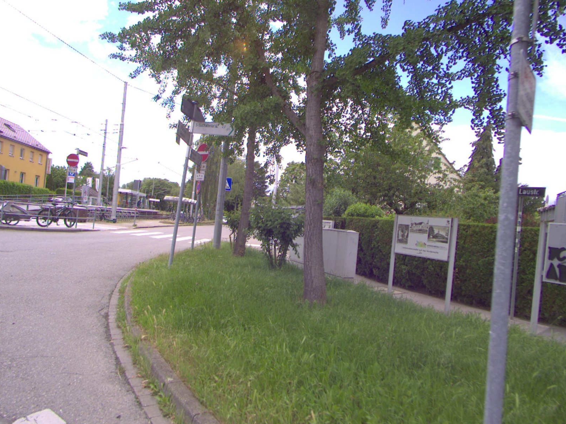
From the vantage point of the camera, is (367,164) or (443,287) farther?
(367,164)

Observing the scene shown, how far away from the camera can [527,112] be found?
178cm

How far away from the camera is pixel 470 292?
868cm

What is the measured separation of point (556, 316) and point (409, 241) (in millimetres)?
3448

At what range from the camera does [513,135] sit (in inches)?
73.6

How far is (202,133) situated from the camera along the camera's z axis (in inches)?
283

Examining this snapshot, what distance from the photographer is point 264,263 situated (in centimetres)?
891

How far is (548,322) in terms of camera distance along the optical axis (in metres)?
7.50

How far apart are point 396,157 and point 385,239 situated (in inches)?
154

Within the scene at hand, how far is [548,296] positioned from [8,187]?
174ft

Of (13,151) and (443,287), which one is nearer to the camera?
(443,287)

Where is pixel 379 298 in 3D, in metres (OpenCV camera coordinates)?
(1.74, 1.52, 6.36)

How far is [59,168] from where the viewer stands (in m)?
64.5

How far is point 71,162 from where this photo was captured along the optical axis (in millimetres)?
15612

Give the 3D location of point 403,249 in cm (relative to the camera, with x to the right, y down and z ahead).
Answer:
(243, 75, 714)

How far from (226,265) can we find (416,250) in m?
4.11

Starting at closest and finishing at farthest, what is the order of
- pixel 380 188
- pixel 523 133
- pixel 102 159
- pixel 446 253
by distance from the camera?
pixel 523 133
pixel 446 253
pixel 380 188
pixel 102 159

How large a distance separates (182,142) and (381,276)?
740cm

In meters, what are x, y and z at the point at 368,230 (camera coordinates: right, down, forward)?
(2.79, 0.60, 11.59)

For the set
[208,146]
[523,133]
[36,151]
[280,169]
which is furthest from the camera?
[36,151]

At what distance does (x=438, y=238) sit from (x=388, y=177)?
1286 centimetres

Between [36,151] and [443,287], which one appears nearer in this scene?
[443,287]

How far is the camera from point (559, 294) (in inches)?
286
